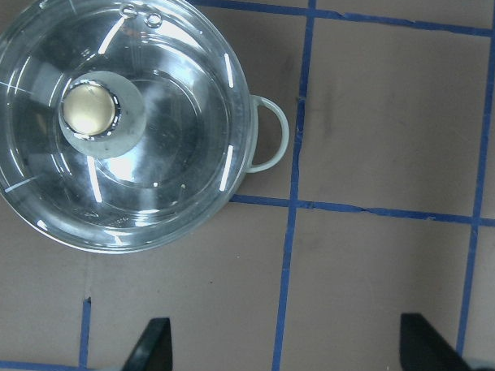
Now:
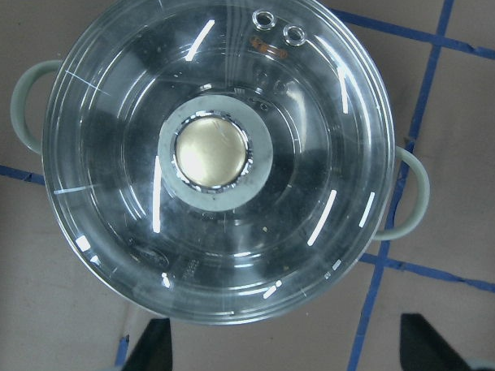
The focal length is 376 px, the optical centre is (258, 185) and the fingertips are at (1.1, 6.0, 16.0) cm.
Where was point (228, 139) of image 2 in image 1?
[99, 98]
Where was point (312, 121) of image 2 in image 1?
[202, 88]
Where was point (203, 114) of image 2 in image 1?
[78, 84]
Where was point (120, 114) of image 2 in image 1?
[51, 104]
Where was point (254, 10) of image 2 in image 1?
[119, 6]
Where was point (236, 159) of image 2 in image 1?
[108, 112]
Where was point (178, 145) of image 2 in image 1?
[64, 109]
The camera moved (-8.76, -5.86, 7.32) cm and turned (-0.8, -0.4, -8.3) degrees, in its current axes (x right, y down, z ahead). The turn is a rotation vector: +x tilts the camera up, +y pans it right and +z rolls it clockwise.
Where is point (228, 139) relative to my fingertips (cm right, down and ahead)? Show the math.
Same point in image 1: (99, 98)
Lens distortion: small
Corrected for the turn = (99, 98) rotated by (0.8, 0.4, 8.3) degrees = (116, 71)
Parallax in x = 116 − 228 = -112 px
Pixels from centre = 116 − 258 = -142 px
Depth = (focal length × move right − pixels from centre × move ahead) / parallax = (376 × (-8.76) − (-142) × 7.32) / (-112) = (-3293.76 − (-1039.44)) / (-112) = -2254.32 / (-112) = 20.1 cm
Right of the camera = (x − centre x) × depth / focal length = (228 − 258) × 20.1 / 376 = -1.6 cm
Down from the camera = (y − centre y) × depth / focal length = (139 − 185) × 20.1 / 376 = -2.5 cm
From the fingertips = (right, down, depth) − fingertips = (-1.6, -2.5, 20.1) − (1.1, 6.0, 16.0) = (-2.7, -8.5, 4.1) cm
If I closed now, would that point be between the fingertips? no
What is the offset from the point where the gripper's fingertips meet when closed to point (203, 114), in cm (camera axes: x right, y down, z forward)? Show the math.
Same point in image 1: (78, 84)
Lens distortion: small
Corrected for the turn = (78, 84) rotated by (0.8, 0.4, 8.3) degrees = (97, 54)
Parallax in x = 97 − 203 = -106 px
Pixels from centre = 97 − 258 = -161 px
Depth = (focal length × move right − pixels from centre × move ahead) / parallax = (376 × (-8.76) − (-161) × 7.32) / (-106) = (-3293.76 − (-1178.52)) / (-106) = -2115.24 / (-106) = 20.0 cm
Right of the camera = (x − centre x) × depth / focal length = (203 − 258) × 20.0 / 376 = -2.9 cm
Down from the camera = (y − centre y) × depth / focal length = (114 − 185) × 20.0 / 376 = -3.8 cm
From the fingertips = (right, down, depth) − fingertips = (-2.9, -3.8, 20.0) − (1.1, 6.0, 16.0) = (-4.0, -9.8, 4.0) cm
If I closed now, would that point be between the fingertips? no
